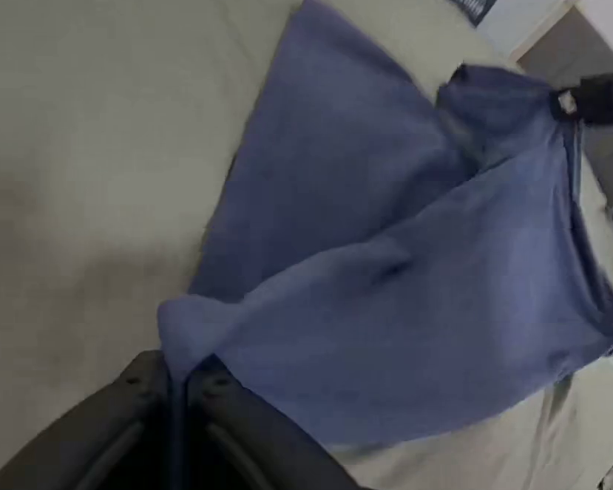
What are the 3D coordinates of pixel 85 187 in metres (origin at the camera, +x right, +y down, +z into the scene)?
(-0.096, -0.024, 0.164)

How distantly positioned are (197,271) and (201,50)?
0.517 ft

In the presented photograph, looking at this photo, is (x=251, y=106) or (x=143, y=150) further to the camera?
(x=251, y=106)

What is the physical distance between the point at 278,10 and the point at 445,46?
455mm

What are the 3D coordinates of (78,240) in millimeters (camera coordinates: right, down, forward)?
(-92, 0, 154)

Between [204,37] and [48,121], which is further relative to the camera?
[204,37]

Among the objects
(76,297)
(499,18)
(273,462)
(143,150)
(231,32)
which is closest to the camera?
(273,462)

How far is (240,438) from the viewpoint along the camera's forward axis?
0.253ft

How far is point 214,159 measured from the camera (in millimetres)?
217

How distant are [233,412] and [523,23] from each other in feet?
5.24

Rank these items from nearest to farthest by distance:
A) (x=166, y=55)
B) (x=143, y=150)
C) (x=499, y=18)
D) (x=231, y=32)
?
(x=143, y=150), (x=166, y=55), (x=231, y=32), (x=499, y=18)

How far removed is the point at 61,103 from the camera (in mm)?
170

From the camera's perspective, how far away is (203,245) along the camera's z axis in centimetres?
19.3

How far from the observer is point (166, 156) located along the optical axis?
19.8 cm

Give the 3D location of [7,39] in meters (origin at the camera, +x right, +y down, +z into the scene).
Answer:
(-0.152, -0.107, 0.160)

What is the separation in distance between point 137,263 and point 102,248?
0.64 inches

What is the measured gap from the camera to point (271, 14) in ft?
1.10

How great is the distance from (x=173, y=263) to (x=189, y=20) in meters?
0.19

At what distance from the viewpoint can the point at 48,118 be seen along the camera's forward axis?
162 mm

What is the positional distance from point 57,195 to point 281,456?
0.14 m

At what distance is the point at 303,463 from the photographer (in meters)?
0.07

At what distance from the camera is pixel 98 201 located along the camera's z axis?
0.17 meters
